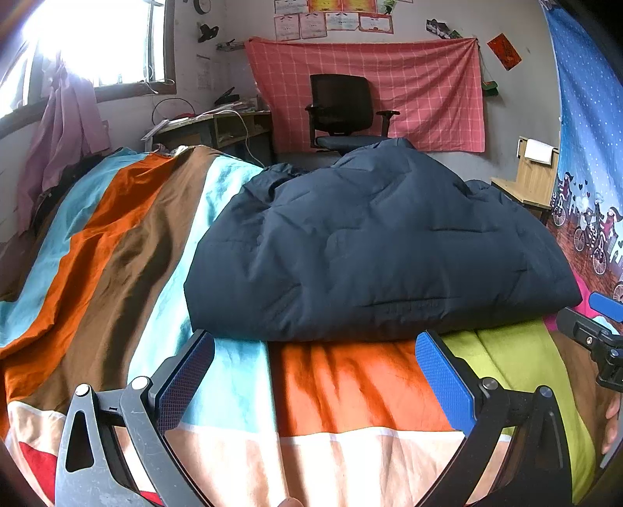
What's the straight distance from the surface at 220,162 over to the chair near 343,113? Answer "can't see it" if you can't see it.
roughly 124 centimetres
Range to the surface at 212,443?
roughly 15 centimetres
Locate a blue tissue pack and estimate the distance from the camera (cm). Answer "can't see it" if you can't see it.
can't see it
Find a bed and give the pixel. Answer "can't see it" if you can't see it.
350,390
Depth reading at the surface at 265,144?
roughly 177 centimetres
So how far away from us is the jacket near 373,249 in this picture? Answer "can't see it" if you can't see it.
roughly 19 centimetres
